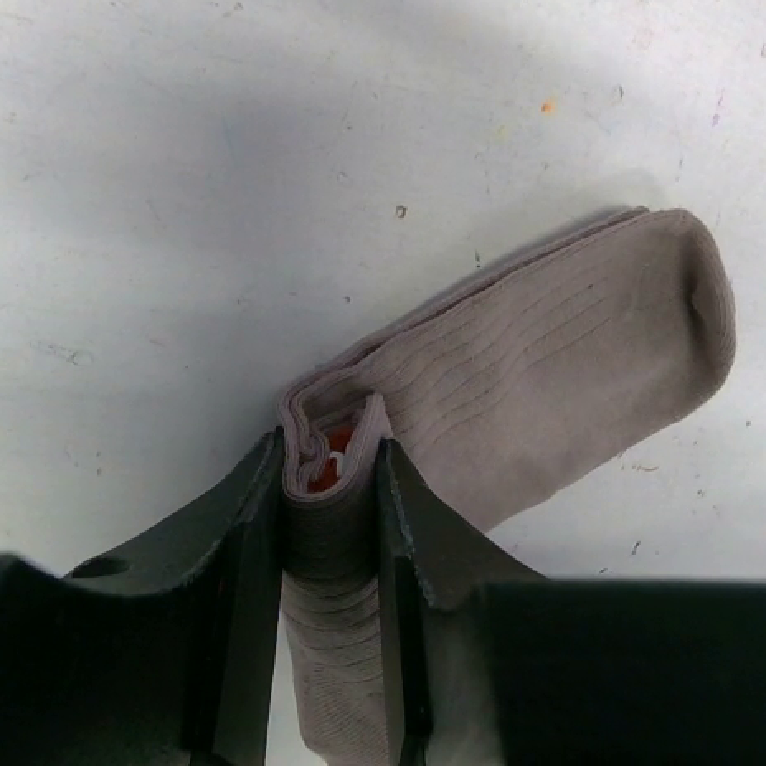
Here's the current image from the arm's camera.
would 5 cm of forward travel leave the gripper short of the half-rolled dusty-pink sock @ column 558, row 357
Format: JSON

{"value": false}

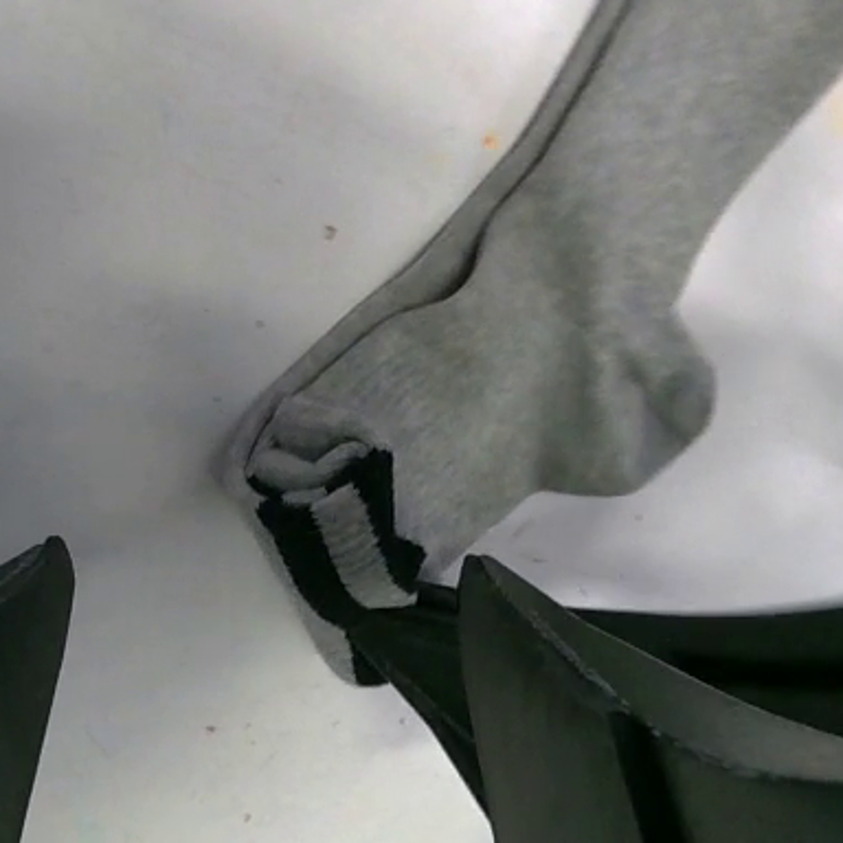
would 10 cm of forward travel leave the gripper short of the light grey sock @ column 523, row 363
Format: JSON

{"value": false}

